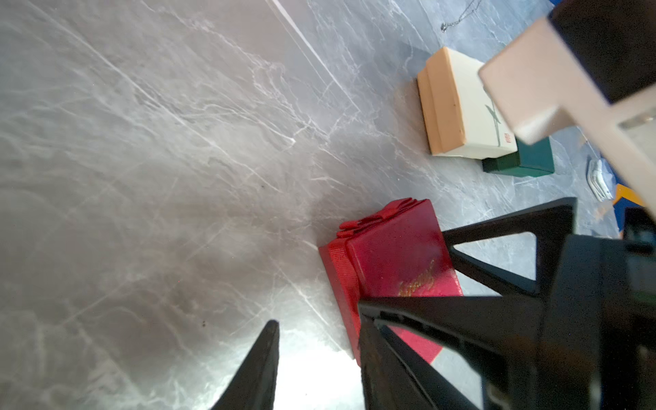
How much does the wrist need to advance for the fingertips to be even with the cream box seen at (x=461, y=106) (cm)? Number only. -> 15.0
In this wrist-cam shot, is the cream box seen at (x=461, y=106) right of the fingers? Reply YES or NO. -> YES
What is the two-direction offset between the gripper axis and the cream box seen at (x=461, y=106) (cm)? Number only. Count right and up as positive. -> (12.2, 6.7)
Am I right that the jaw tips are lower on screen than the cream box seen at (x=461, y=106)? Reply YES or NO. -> YES
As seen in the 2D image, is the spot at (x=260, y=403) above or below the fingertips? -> below
